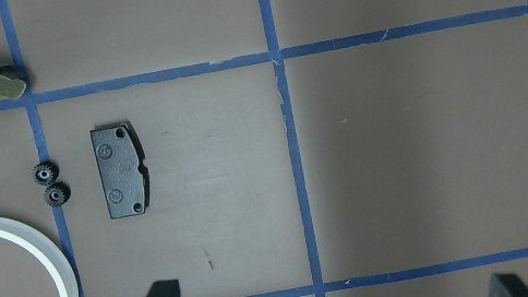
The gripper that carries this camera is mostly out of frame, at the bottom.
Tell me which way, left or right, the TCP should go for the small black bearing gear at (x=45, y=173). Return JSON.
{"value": "left"}
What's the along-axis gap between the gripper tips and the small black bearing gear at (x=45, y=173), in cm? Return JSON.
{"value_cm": 32.4}
